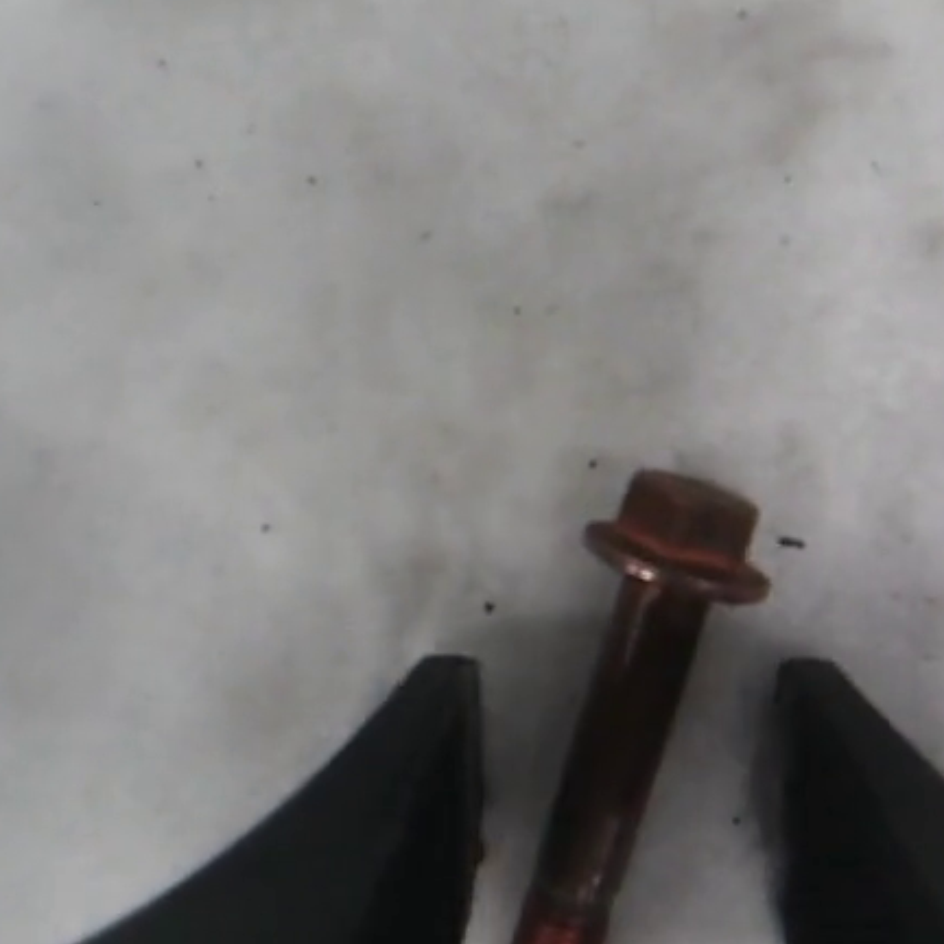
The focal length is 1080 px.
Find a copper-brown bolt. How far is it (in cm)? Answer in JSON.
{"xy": [680, 536], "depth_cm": 10.9}
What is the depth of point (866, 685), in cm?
12.2
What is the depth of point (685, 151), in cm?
12.1
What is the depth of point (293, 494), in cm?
12.4
